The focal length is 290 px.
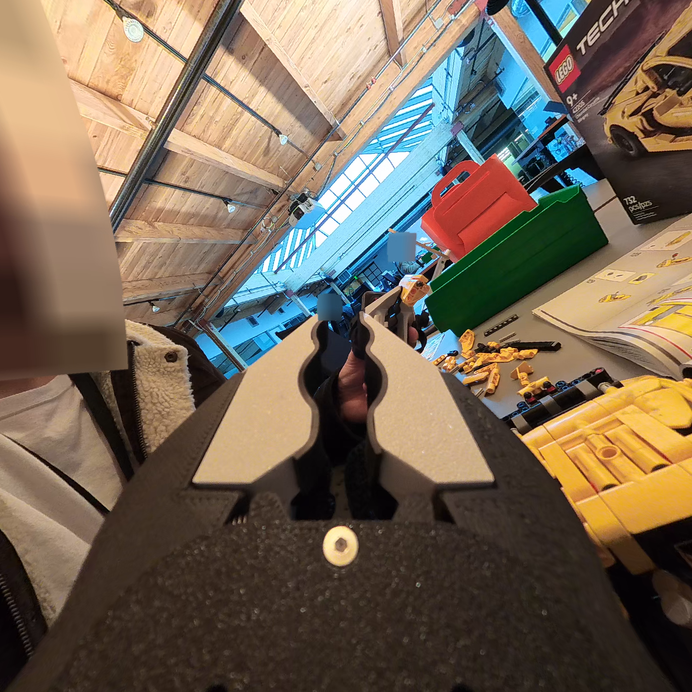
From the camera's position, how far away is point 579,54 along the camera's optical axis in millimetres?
350

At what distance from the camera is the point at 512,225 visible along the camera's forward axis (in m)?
0.635

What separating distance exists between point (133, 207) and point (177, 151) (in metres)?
1.014

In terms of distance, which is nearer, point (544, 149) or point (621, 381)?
point (621, 381)

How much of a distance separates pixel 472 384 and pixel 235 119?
4.229 metres

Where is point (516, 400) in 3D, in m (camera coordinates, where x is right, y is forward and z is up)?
(0.169, 0.288, -0.054)

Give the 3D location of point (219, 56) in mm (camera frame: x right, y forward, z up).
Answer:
(-1151, 2637, 2627)

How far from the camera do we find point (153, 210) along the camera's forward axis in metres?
3.612

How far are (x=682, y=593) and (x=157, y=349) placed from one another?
396 mm

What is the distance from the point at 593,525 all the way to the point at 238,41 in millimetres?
3961

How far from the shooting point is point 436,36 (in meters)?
4.094

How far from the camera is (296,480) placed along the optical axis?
0.233ft

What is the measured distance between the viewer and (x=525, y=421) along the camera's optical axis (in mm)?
213

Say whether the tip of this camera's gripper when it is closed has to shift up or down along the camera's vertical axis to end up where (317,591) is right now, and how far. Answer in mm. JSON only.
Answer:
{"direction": "down", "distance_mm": 53}

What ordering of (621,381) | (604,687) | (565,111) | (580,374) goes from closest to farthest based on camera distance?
(604,687) < (621,381) < (580,374) < (565,111)

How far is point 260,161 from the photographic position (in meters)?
4.264

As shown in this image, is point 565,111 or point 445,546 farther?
point 565,111

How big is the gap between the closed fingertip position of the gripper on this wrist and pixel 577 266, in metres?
0.486

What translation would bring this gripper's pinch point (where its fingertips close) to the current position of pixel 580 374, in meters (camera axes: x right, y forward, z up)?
(0.209, 0.105, -0.040)

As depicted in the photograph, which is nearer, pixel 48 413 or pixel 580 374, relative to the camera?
pixel 580 374

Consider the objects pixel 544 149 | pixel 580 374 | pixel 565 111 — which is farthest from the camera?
pixel 544 149

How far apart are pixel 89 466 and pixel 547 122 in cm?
493.1

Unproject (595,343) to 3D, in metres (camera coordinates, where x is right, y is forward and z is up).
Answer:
(0.233, 0.272, 0.002)

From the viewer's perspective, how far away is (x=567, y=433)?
0.430 ft

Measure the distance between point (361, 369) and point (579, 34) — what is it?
1.532ft

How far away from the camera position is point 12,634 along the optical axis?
0.176 meters

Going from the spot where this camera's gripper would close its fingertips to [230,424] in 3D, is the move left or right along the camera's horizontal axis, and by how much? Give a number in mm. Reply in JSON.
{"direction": "left", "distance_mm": 30}
